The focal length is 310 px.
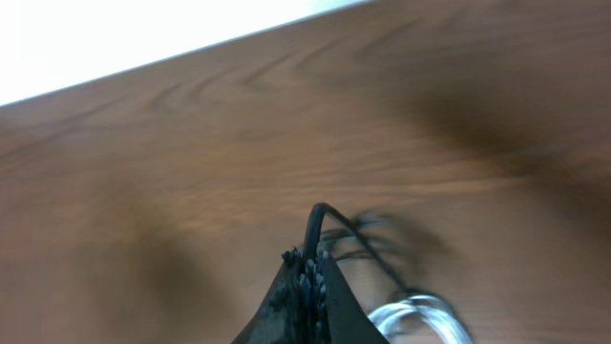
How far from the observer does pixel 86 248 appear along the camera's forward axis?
1.776 feet

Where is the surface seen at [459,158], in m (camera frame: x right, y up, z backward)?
(0.211, 0.017, -0.415)

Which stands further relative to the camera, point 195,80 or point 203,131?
point 195,80

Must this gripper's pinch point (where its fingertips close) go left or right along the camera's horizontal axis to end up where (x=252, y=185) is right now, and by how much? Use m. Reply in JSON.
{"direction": "left", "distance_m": 0.079}

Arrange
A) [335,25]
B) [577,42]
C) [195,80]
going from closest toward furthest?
[577,42], [335,25], [195,80]

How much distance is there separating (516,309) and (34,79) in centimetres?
93.0

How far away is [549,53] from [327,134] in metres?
0.32

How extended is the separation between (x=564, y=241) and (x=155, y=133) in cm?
63.6

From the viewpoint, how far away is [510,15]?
45.0 centimetres

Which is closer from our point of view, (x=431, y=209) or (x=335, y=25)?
(x=431, y=209)

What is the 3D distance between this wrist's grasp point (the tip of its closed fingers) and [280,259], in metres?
0.36

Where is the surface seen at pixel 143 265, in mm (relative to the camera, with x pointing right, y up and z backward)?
(-259, -154, -501)

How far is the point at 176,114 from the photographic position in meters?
0.57

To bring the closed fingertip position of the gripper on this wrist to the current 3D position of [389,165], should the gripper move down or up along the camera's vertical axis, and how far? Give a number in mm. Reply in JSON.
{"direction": "up", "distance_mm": 42}

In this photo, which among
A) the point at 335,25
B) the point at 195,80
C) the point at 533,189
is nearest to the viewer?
the point at 533,189

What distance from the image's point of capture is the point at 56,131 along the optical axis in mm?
648

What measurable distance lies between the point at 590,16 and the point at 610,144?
185mm

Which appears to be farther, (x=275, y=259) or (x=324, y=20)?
(x=324, y=20)

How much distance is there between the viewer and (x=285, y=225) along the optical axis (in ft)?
1.49

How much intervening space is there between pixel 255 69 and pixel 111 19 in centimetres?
25.1

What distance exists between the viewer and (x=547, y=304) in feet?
1.14

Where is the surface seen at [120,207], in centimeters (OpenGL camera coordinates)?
(-32.3, -6.6, -54.6)

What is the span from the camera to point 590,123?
38.4cm

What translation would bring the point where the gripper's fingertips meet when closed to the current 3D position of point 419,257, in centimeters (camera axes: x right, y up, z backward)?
(15.0, -7.6, -30.0)

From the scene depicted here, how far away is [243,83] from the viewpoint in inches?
21.57

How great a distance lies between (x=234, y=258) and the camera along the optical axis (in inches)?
18.17

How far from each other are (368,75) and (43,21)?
54.2 cm
